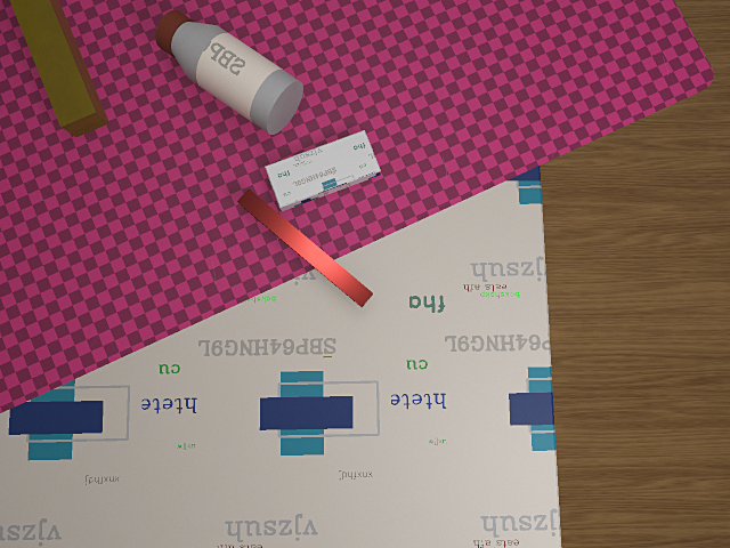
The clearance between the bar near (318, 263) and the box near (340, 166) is 4 mm.
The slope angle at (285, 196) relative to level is 1 deg.
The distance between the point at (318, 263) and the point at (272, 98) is 117 mm.
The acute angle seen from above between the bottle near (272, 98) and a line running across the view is 35 deg.
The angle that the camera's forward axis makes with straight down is 6 deg.
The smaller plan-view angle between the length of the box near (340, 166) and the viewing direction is 68 deg.
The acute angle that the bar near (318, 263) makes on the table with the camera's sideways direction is 40 deg.
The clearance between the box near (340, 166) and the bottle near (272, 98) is 20 mm.
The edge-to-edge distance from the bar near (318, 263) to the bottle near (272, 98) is 43 mm.
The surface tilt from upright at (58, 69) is 90 deg.
